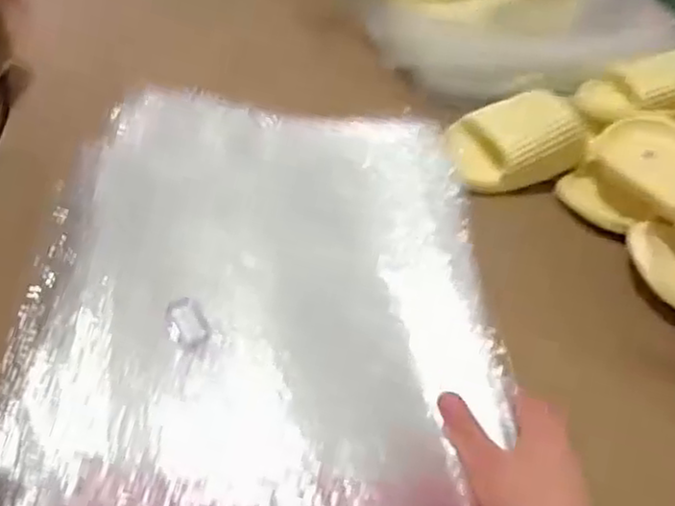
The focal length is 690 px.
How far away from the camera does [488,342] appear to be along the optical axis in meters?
0.56

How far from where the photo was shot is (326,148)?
0.67m

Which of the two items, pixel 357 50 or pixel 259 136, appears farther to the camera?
pixel 357 50

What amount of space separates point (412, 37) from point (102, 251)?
0.50 m

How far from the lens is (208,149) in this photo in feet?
2.09

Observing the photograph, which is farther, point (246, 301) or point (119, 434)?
point (246, 301)

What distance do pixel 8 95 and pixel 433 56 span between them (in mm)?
494

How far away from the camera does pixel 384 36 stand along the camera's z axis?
0.86m

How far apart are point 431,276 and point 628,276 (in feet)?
0.85

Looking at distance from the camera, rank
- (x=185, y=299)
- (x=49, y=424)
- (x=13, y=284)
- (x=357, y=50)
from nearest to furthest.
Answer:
(x=49, y=424)
(x=185, y=299)
(x=13, y=284)
(x=357, y=50)

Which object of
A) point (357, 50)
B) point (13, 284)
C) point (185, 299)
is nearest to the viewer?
point (185, 299)

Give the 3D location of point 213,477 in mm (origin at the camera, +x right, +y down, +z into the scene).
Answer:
(-82, 146, 451)

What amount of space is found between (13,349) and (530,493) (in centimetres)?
38.1

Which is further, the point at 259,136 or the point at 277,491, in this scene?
the point at 259,136

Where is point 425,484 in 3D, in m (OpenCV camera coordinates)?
(0.056, 0.155, 0.486)

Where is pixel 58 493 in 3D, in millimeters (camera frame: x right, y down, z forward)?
(-180, 155, 430)

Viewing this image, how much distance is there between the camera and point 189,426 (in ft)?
1.54

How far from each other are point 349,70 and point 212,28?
0.19 meters

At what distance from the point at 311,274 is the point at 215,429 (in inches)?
6.32

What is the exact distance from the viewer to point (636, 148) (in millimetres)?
743

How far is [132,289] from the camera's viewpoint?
0.52 meters

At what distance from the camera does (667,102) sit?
2.605 feet

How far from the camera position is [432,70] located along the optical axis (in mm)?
844
